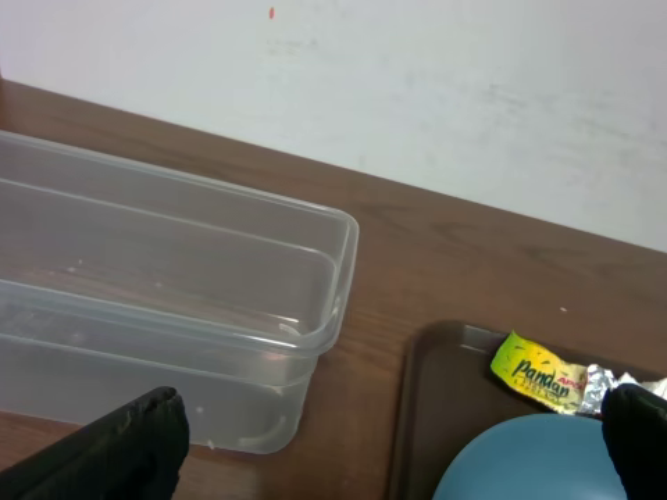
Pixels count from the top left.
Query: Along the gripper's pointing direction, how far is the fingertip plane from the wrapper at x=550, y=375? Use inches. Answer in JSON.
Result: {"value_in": 7.3}
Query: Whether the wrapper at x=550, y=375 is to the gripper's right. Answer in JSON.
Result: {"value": true}
